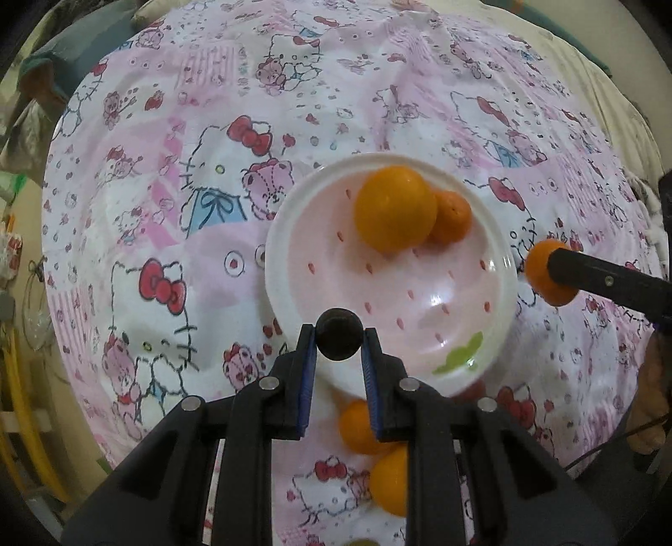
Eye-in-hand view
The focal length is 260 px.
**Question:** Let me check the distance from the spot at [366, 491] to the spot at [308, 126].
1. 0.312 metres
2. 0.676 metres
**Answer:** 1

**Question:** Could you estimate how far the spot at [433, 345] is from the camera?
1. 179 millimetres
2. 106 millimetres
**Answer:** 1

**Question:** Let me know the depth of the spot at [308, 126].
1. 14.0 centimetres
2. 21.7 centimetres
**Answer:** 2

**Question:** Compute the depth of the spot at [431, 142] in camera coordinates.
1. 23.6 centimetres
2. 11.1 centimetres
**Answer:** 1

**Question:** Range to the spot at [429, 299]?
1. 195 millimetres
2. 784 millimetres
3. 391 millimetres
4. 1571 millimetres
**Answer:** 1

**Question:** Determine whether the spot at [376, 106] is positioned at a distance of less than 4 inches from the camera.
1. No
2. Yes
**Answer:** 1

